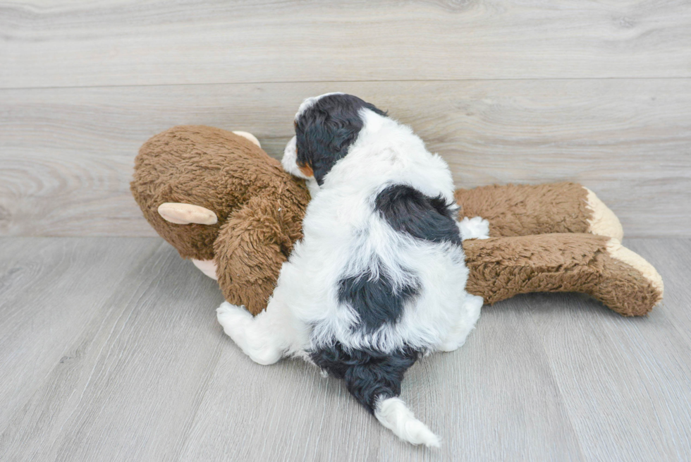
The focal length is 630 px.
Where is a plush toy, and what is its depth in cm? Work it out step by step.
Location: (274, 202)
Edges: (130, 185), (651, 265)
Span in the image = √((651 - 130)² + (265 - 185)²) = 527 px
Physical span ≈ 53.1 cm
Depth = focal length · physical span / span in the image = 630 · 53.1 / 527 = 63.5 cm
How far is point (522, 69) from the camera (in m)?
0.689
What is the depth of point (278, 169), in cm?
65.3
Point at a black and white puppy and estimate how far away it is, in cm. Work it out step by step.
Location: (367, 259)
Edges: (364, 101), (387, 426)
Span in the image = √((387 - 364)² + (426 - 101)²) = 326 px
Physical span ≈ 28.2 cm
Depth = focal length · physical span / span in the image = 630 · 28.2 / 326 = 54.5 cm
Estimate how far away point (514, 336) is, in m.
0.635
